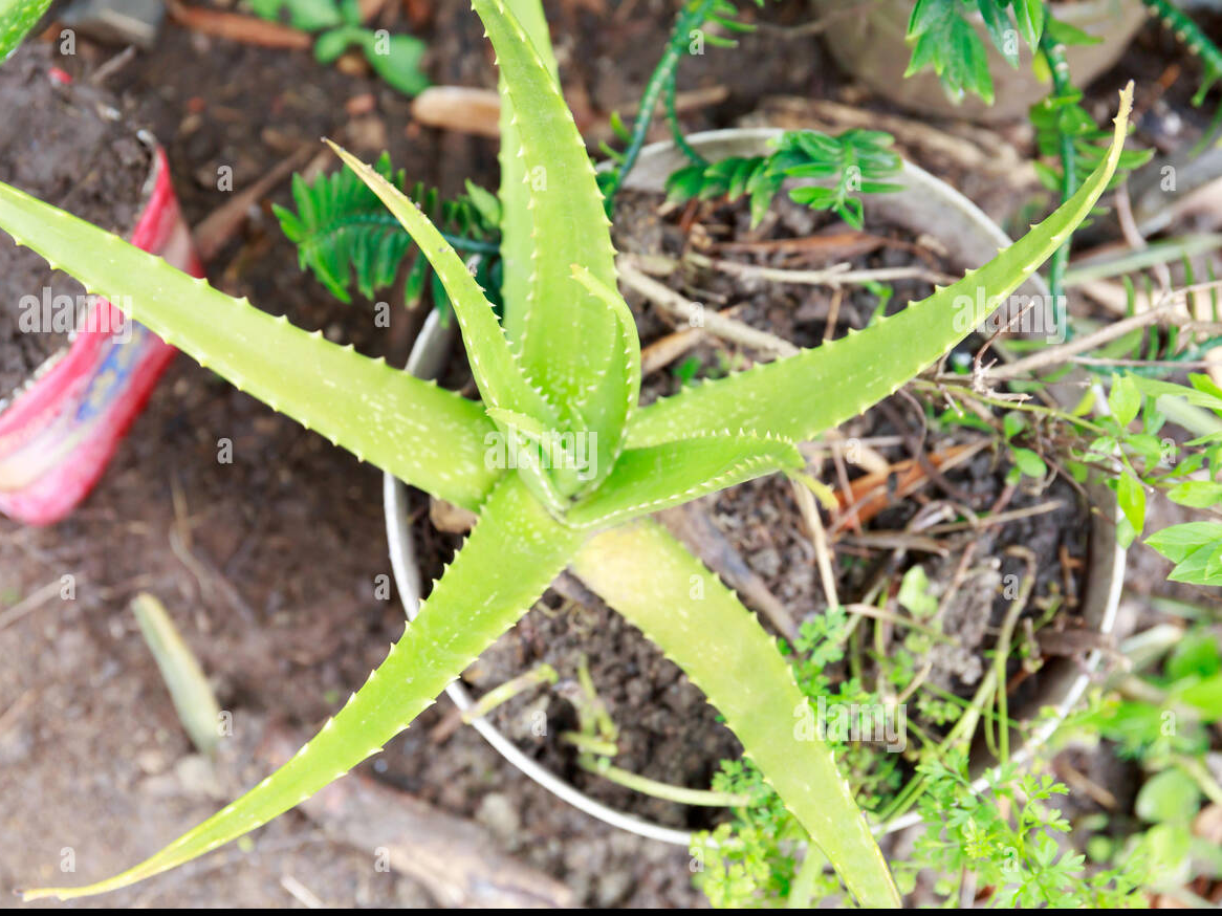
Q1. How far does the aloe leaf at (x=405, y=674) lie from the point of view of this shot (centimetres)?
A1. 47.1 cm or so.

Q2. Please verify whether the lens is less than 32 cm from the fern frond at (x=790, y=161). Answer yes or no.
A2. no

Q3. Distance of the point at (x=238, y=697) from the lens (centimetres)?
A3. Its depth is about 71.8 cm.

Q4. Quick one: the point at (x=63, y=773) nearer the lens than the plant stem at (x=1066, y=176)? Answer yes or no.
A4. no

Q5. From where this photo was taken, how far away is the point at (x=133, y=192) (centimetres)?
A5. 61.8 cm from the camera.

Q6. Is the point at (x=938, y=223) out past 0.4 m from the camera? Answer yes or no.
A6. yes

